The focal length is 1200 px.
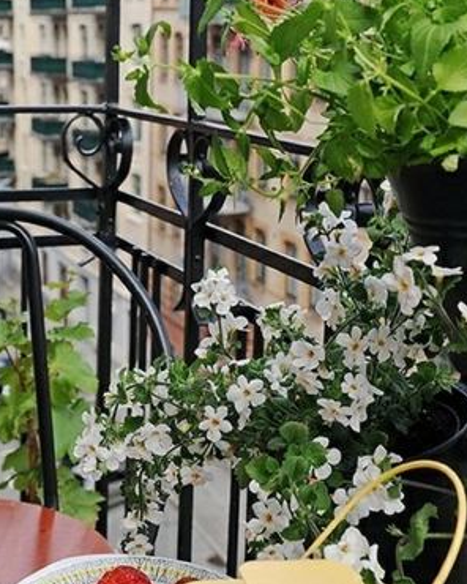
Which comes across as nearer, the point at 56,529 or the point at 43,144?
the point at 56,529

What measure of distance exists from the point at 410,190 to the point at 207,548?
12730mm

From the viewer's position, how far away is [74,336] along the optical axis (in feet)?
6.61

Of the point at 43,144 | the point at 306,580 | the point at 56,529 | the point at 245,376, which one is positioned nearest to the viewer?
the point at 306,580

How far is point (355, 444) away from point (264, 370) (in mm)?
92

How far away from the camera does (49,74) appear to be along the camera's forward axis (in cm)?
2397

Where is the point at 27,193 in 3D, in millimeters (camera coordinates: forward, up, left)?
(1927, 160, 334)

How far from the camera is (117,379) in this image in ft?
3.29

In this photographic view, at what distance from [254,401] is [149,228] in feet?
7.24

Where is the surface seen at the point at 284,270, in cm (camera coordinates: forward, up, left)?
(134, 2, -6)

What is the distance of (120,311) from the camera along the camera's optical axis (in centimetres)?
1715

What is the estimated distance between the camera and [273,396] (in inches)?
35.1

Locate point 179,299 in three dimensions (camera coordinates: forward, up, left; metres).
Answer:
(1.80, -0.01, 0.08)

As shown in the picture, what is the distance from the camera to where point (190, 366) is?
3.29 feet

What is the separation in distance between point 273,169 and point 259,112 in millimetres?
76

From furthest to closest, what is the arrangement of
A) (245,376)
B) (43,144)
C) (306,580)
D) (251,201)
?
(43,144) → (251,201) → (245,376) → (306,580)

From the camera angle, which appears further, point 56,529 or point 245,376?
point 56,529

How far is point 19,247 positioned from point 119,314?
15.3 m

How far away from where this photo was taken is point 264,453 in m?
0.88

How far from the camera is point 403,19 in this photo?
28.5 inches

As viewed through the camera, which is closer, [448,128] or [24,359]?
[448,128]

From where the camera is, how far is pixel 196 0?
150 cm

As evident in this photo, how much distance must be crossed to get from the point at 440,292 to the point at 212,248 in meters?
0.96
